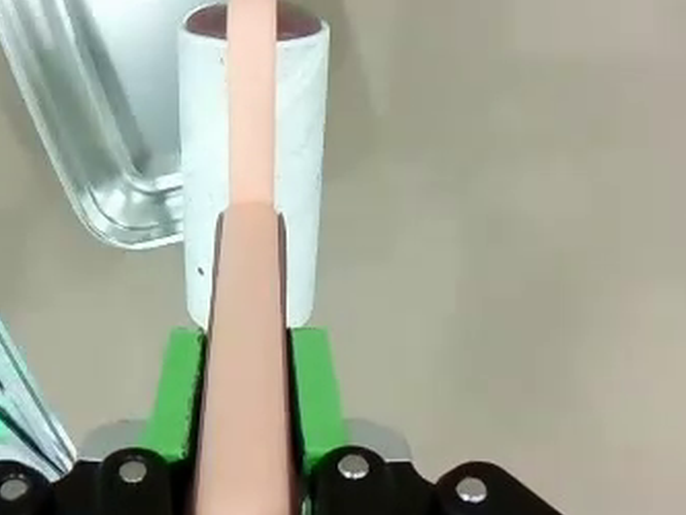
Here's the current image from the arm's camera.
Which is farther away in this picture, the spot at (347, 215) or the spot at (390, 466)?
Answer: the spot at (347, 215)
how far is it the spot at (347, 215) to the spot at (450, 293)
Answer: 8cm
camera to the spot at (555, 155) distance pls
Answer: 40cm
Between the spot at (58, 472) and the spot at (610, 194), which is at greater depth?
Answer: the spot at (58, 472)
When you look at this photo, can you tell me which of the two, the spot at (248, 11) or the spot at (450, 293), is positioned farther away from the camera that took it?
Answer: the spot at (450, 293)
